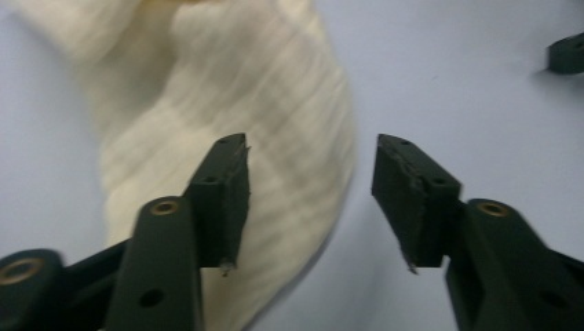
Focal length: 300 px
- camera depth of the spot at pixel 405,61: 16.8 cm
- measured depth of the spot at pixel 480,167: 14.9 cm
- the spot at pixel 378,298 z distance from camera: 12.6 cm
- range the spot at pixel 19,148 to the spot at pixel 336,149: 14.5 cm
